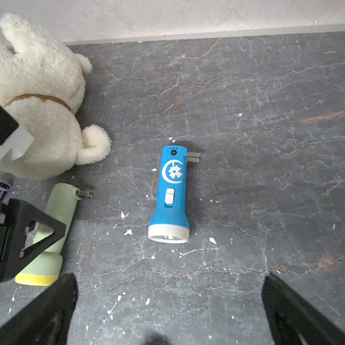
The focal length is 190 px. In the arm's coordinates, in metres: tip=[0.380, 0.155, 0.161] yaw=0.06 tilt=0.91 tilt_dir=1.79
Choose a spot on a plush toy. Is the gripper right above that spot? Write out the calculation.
Plush toy: pixel (40, 98)
Where the gripper would land: (196, 275)
Gap right in the picture: about -0.209 m
Gap up in the picture: about 0.211 m
Picture right, in the arm's axes = (cos(yaw), sin(yaw)) = (cos(0.06), sin(0.06)) = (0.998, 0.060)
Picture up, in the arm's axes = (-sin(yaw), cos(yaw)) = (-0.060, 0.998)
Move = gap right * picture right + gap up * picture up = -0.209 * (0.998, 0.060) + 0.211 * (-0.060, 0.998) = (-0.221, 0.198) m
Goal = tip + move = (0.380, 0.155) + (-0.221, 0.198) = (0.159, 0.353) m
Length of the move = sqrt((-0.221)^2 + 0.198^2) = 0.297 m
Lined up (within 0.02 m)? 0.297 >= 0.02, so no
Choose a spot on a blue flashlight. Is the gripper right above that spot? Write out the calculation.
Blue flashlight: pixel (170, 191)
Where the gripper would land: (196, 275)
Gap right in the picture: about -0.025 m
Gap up in the picture: about 0.085 m
Picture right, in the arm's axes = (cos(yaw), sin(yaw)) = (cos(0.06), sin(0.06)) = (0.998, 0.060)
Picture up, in the arm's axes = (-sin(yaw), cos(yaw)) = (-0.060, 0.998)
Move = gap right * picture right + gap up * picture up = -0.025 * (0.998, 0.060) + 0.085 * (-0.060, 0.998) = (-0.030, 0.083) m
Goal = tip + move = (0.380, 0.155) + (-0.030, 0.083) = (0.350, 0.238) m
Length of the move = sqrt((-0.030)^2 + 0.083^2) = 0.088 m
Lined up (within 0.02 m)? 0.088 >= 0.02, so no
